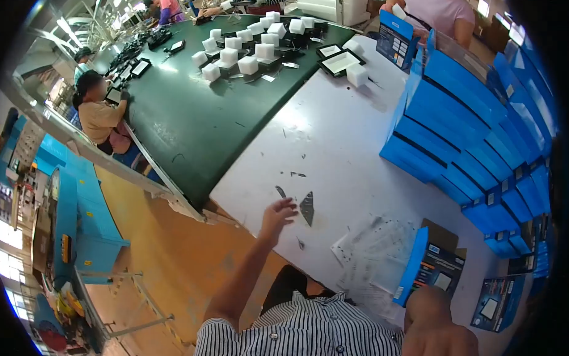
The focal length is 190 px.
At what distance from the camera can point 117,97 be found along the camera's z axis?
94.9cm

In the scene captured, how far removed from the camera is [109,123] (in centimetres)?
85.3

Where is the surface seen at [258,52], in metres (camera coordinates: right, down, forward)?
(-0.111, -0.578, 0.731)

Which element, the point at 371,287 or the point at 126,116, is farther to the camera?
the point at 126,116

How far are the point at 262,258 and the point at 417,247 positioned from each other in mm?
439

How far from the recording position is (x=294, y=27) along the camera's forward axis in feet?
2.48

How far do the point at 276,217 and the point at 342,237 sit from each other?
21.7cm

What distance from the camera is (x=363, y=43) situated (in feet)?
2.52

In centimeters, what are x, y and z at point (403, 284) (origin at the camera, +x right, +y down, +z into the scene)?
(34.5, 30.0, 40.2)

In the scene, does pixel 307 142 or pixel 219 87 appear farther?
pixel 219 87

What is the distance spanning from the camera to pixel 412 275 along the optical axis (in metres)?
0.38

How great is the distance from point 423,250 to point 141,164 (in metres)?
1.92

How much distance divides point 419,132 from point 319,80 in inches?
18.95

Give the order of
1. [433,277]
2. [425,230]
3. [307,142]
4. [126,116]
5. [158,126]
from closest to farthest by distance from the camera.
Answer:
[433,277] < [425,230] < [307,142] < [158,126] < [126,116]

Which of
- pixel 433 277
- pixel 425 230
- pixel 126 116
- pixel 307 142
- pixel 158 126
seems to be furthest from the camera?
pixel 126 116

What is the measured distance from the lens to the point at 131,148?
1.14 metres

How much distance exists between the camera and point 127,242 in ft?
4.56

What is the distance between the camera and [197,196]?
621mm

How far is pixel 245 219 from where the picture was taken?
0.56 metres

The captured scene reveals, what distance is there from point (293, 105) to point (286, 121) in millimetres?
79

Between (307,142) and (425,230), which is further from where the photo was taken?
(307,142)

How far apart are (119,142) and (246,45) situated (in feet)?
3.92

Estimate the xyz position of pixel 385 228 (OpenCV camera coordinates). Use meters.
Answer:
(0.292, 0.142, 0.476)
